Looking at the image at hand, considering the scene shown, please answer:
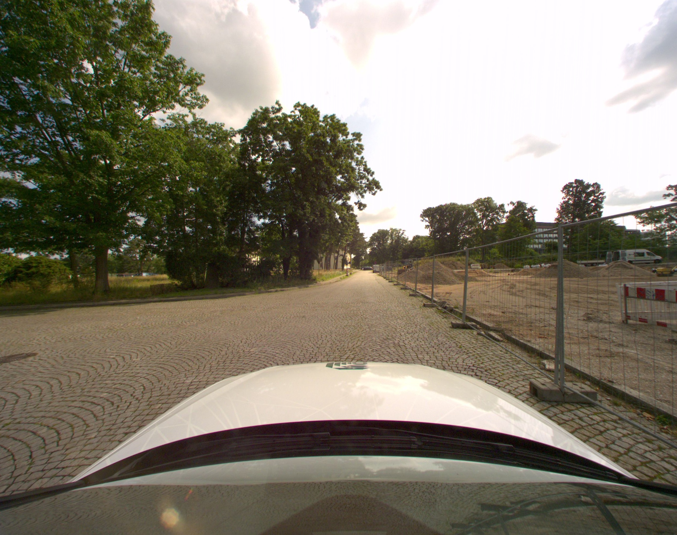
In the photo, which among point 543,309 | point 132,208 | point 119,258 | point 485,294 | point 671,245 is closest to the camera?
point 543,309

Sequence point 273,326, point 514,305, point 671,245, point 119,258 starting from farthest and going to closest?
point 671,245
point 119,258
point 514,305
point 273,326

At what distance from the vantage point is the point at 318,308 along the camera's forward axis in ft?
32.2

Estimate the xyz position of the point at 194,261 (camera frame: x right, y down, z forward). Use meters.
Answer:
(-12.11, -0.37, 20.67)

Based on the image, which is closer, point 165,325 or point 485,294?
point 165,325

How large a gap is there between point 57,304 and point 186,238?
8.27 m

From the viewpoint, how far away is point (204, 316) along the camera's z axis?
30.0 ft

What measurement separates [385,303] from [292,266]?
22.1 metres

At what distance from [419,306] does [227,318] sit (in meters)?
6.90

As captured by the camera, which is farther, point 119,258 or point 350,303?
point 119,258

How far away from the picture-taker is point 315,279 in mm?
28496

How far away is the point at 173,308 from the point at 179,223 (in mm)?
11399

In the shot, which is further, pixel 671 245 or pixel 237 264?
pixel 671 245

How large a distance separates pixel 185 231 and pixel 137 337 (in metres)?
16.7

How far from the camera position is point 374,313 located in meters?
8.29

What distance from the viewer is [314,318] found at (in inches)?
309

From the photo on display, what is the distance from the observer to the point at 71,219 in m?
14.6

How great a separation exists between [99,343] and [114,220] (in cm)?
1283

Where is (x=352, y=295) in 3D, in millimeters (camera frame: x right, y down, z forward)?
(501, 1603, 14058)

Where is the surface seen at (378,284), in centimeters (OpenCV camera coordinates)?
(302, 156, 2195)

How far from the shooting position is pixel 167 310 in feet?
36.5

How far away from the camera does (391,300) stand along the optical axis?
1155 cm

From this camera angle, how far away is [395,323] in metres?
6.99
